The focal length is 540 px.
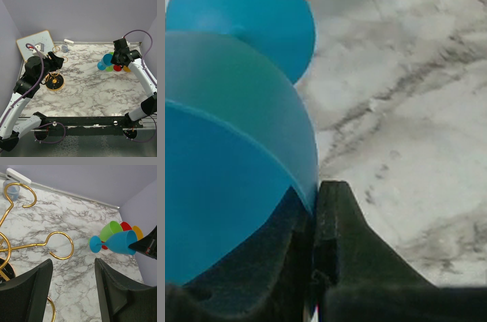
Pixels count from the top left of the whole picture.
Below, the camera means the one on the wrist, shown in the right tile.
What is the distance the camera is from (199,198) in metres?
0.185

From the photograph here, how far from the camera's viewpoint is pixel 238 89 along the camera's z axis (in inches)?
5.26

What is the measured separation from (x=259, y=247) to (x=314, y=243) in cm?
1.2

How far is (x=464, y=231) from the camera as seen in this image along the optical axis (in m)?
0.370

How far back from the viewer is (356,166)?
373mm

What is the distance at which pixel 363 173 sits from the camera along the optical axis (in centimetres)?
37.3

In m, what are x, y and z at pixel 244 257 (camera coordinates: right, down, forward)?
(-0.014, 0.016, 0.093)

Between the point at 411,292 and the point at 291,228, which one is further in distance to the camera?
the point at 291,228

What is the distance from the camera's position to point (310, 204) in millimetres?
125

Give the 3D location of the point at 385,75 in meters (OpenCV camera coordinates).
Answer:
(0.040, -0.057, 0.353)

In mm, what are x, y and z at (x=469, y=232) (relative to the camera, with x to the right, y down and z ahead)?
(99, 49, 369)

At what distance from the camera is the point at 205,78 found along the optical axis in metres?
0.130

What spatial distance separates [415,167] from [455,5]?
0.110 m

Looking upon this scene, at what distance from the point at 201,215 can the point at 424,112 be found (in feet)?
0.678

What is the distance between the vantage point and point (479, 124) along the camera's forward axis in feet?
1.146

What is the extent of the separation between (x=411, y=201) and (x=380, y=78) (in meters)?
0.087

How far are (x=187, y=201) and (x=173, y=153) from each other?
1.7cm

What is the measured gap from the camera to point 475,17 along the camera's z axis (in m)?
0.333

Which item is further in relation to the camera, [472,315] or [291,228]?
[291,228]

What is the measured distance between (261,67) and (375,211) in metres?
0.238
